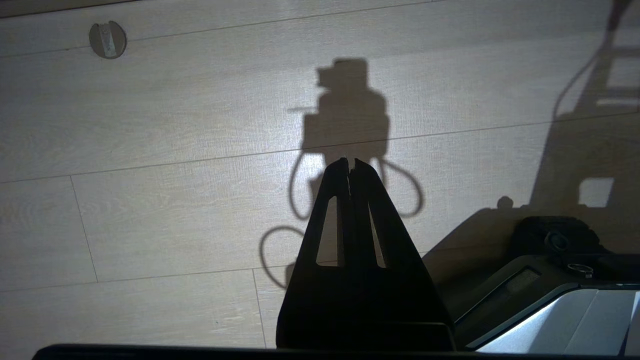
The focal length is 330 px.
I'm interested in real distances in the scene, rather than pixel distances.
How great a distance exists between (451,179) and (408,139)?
0.097m

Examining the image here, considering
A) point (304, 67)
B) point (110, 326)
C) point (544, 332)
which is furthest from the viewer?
point (110, 326)

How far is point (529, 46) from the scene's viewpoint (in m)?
0.490

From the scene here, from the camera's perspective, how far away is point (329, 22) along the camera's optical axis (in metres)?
0.490

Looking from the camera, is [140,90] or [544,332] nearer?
[544,332]

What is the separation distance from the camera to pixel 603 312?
30.7 cm

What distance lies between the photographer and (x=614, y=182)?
524 millimetres

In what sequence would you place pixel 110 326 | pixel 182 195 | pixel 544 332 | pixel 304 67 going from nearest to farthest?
pixel 544 332
pixel 304 67
pixel 182 195
pixel 110 326

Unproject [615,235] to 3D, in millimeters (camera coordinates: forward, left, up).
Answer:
(540, -488, -86)

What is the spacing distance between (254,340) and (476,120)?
546mm

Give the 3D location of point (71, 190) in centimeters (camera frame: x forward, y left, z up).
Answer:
(56.1, 43.4, -1.2)

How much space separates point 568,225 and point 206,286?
0.578 meters

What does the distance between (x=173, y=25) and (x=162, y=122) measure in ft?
0.490

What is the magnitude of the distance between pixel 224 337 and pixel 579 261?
0.566 m

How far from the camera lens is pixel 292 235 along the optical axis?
55.9 centimetres

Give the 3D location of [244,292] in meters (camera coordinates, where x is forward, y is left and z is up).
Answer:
(0.586, 0.138, -0.196)

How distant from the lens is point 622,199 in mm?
529

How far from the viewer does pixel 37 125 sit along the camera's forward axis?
0.538 meters

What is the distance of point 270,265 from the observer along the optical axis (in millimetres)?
571

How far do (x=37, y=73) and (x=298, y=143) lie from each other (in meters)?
0.434

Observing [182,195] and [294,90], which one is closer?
[294,90]

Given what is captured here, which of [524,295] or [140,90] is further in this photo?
[140,90]

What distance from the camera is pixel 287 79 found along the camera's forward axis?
50.9cm
